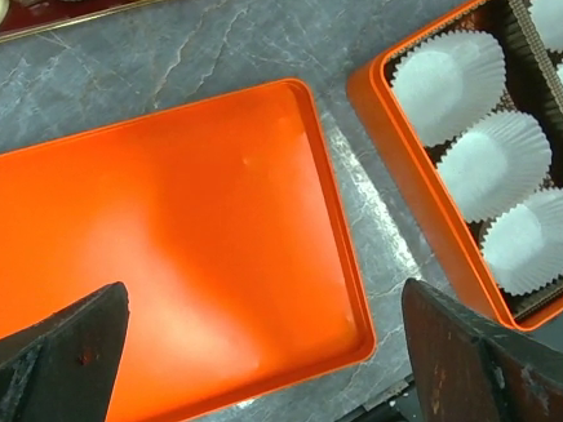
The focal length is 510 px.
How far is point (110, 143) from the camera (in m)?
0.33
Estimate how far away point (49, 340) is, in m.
0.10
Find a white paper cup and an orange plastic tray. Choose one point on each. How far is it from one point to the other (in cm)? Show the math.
White paper cup: at (496, 164), depth ≈ 36.0 cm
Orange plastic tray: at (203, 205), depth ≈ 34.2 cm
Gap across the image ≈ 20.9 cm
Depth gap = 36.0 - 34.2 = 1.8 cm
Distance = √(gap across the image² + depth gap²) = √(20.9² + 1.8²) = 21.0 cm
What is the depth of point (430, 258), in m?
0.37
